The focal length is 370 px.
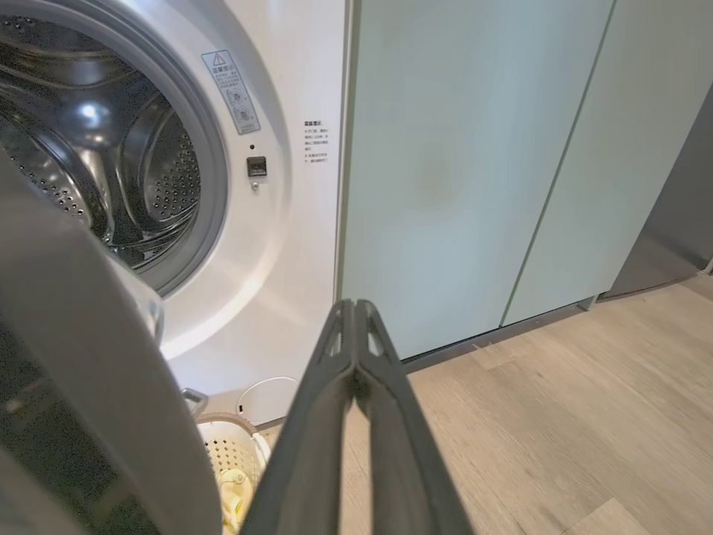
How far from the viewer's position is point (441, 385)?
779mm

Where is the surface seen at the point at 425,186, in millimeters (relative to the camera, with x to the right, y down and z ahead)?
(97, -112, 507)

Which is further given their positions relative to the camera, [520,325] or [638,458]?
[520,325]

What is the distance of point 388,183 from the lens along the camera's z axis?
1.554ft

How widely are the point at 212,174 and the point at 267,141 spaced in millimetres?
69

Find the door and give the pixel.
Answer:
(31, 335)

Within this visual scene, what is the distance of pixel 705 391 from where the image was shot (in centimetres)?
81.5

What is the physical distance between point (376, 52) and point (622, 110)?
515mm

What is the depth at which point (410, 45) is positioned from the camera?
0.389 meters

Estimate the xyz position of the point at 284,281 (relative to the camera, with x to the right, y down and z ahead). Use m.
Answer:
(-0.094, 0.019, 0.484)

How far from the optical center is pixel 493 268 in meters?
0.692

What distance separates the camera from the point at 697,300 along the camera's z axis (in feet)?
3.783

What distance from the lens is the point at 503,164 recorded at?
21.92 inches

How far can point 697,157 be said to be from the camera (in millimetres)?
831

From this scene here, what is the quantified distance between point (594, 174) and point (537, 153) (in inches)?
7.74

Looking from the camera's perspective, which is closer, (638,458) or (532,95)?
(532,95)

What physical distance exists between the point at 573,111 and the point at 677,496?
683mm

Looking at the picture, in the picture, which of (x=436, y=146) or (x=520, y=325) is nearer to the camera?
(x=436, y=146)
